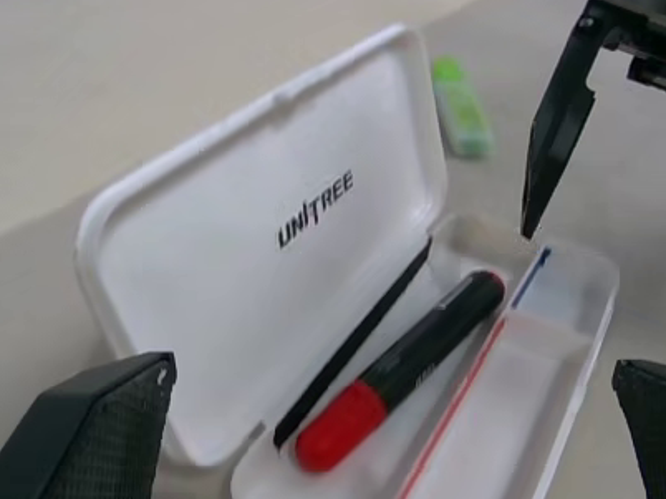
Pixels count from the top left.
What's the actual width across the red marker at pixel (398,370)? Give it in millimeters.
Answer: Approximately 14 mm
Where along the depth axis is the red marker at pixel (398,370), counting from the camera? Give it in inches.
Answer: Approximately 7.6 in
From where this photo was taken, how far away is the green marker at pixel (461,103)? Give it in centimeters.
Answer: Approximately 36.3 cm
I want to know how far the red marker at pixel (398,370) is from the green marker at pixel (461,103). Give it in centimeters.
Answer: Approximately 22.7 cm
